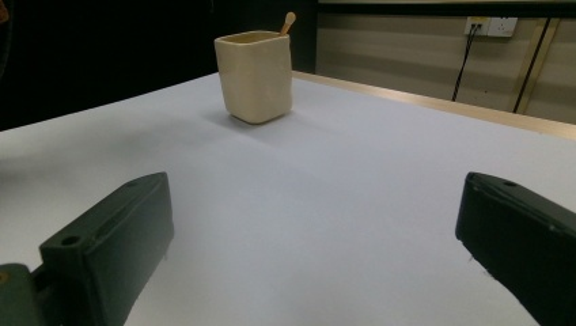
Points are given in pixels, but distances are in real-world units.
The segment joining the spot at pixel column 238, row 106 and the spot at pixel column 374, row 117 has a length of 7.5 inches.
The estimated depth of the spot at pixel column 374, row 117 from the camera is 16.3 inches.
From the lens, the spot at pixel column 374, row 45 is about 61.0 inches away.
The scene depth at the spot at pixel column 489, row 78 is 50.6 inches.
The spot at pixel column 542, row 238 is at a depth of 2.5 inches.
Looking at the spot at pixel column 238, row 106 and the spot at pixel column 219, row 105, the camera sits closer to the spot at pixel column 238, row 106.
